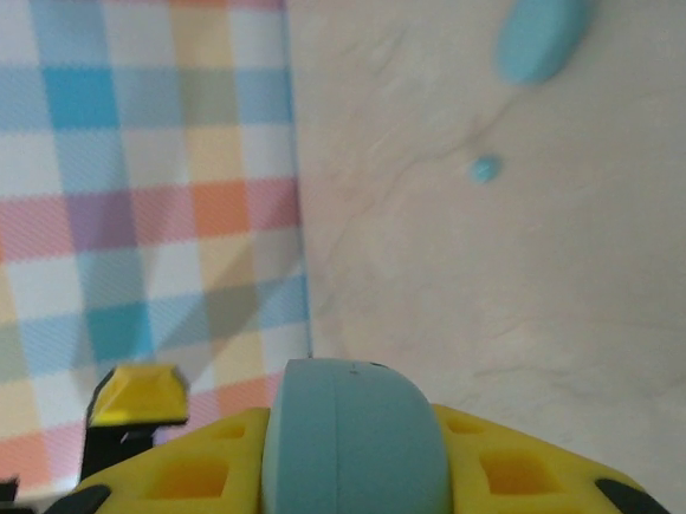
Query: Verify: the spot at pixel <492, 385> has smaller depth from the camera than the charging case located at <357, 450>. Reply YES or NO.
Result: NO
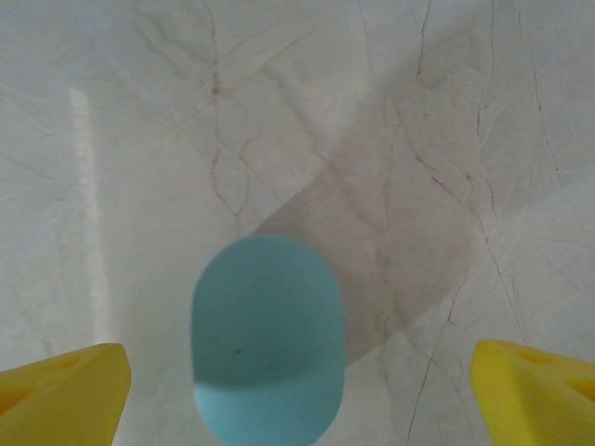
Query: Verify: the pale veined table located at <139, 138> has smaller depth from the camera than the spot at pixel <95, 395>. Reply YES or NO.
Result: NO
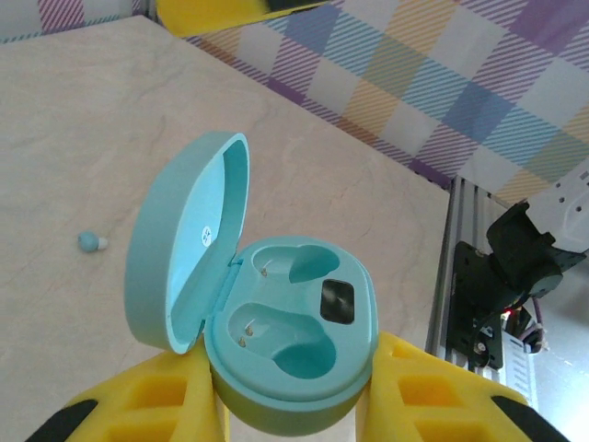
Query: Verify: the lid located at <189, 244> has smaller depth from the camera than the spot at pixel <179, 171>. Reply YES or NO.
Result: NO
